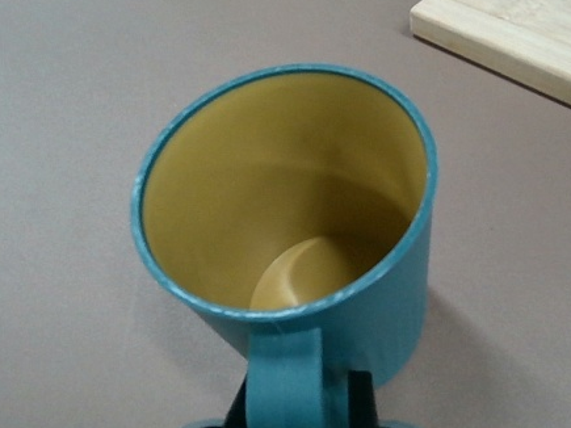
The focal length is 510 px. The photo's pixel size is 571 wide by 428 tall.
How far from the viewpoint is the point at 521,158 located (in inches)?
9.26

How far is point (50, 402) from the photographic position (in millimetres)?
223

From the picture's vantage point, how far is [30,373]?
23.3 cm

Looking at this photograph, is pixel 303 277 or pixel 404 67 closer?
pixel 303 277

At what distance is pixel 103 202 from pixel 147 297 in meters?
0.068

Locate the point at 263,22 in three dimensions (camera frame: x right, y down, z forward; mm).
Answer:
(-14, -126, 341)

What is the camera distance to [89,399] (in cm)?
21.9

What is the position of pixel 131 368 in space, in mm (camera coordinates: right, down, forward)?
(-65, 66, 223)

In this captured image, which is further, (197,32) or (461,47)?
(197,32)

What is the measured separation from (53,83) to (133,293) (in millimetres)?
183

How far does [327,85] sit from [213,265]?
72mm

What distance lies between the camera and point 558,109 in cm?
24.6

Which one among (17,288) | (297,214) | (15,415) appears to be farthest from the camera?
(17,288)

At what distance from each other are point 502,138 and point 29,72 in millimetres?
311

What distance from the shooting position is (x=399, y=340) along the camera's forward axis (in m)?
0.162

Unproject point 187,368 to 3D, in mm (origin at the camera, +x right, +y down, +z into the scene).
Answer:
(-41, 65, 217)

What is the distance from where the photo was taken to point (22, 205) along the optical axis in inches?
11.57

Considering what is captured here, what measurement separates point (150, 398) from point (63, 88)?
0.224 m

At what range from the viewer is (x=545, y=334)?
188mm

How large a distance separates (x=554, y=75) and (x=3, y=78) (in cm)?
34.9

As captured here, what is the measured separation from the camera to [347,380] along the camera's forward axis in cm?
15.2

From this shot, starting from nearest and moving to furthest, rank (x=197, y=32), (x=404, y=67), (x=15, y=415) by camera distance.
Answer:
1. (x=15, y=415)
2. (x=404, y=67)
3. (x=197, y=32)
